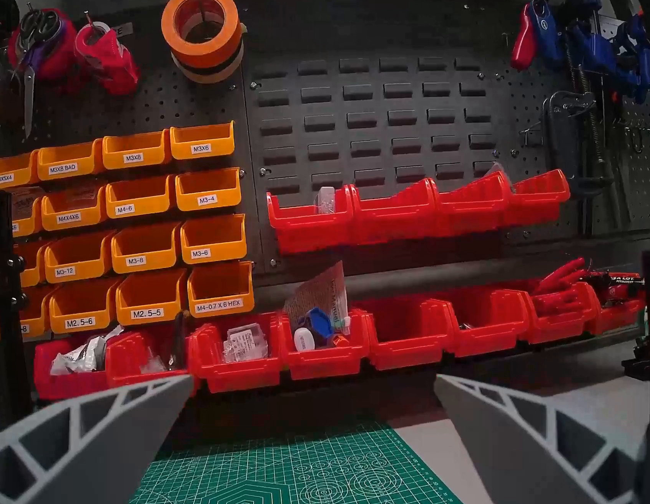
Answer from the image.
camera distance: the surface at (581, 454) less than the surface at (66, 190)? yes
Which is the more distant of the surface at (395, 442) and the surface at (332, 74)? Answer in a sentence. Between the surface at (395, 442) and the surface at (332, 74), the one lying at greater depth is the surface at (332, 74).
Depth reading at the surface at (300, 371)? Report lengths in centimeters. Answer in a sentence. The distance between the lens and the surface at (300, 371) is 42.8 centimetres.
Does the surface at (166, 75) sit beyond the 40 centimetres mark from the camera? yes
